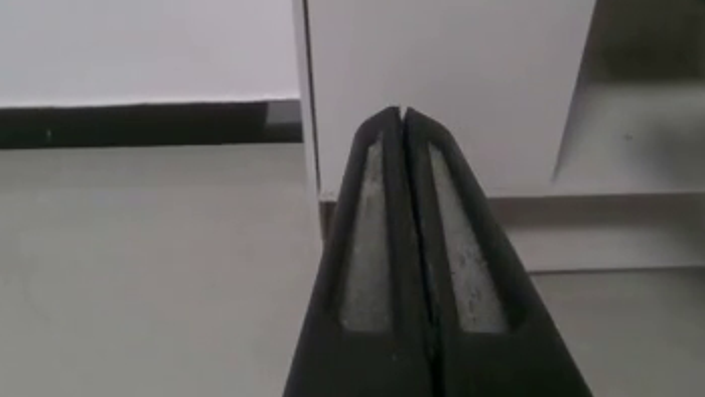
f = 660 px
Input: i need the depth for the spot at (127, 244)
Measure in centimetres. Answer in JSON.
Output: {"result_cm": 70.7}
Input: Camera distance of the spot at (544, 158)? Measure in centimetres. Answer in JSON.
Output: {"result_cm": 56.6}
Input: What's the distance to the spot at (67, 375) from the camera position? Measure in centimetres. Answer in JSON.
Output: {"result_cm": 60.9}
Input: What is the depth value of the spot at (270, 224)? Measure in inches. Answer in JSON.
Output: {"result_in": 28.5}
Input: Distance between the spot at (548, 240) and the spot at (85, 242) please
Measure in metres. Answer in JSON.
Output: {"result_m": 0.493}
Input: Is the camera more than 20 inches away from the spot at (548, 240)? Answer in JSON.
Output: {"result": true}
